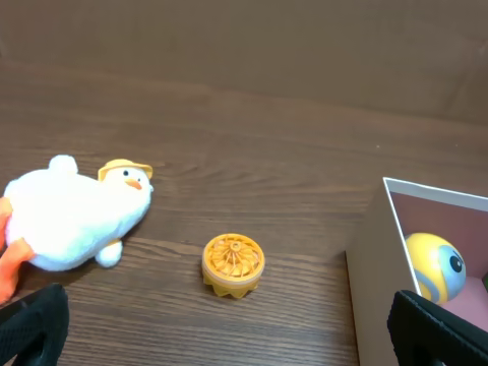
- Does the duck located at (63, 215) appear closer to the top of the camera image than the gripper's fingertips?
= yes
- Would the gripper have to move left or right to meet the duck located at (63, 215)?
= left
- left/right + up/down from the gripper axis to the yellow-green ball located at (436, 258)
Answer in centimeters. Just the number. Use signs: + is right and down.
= (16.0, 9.1)
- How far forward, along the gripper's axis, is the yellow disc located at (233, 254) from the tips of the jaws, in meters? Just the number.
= 0.151
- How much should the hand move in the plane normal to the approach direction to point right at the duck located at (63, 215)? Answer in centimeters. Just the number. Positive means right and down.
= (-12.0, 5.2)
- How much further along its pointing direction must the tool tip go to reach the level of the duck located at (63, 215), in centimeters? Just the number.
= 13.1
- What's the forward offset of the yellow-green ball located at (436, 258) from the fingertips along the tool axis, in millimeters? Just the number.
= 132
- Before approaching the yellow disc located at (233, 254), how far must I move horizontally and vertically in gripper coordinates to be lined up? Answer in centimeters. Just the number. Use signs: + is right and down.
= (0.2, 10.2)
